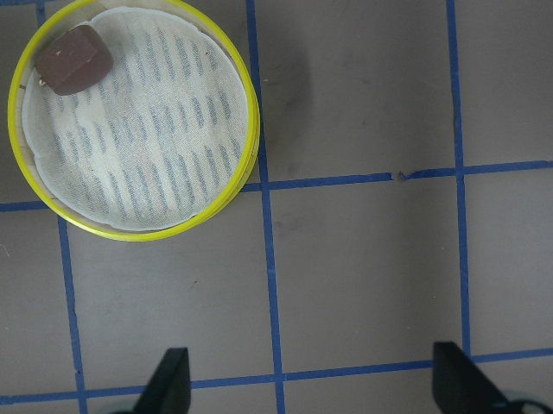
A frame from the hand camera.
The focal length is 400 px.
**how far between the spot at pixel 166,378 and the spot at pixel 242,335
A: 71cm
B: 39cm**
B: 39cm

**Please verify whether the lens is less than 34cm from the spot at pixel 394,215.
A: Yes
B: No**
B: No

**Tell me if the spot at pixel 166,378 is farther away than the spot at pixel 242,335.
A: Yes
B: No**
B: No

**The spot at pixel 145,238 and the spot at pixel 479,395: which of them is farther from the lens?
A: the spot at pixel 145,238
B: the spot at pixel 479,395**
A: the spot at pixel 145,238

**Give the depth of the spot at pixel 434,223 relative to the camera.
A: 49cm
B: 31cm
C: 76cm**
A: 49cm

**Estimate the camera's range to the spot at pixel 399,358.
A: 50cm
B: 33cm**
A: 50cm

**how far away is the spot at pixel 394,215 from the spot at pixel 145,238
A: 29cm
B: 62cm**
A: 29cm

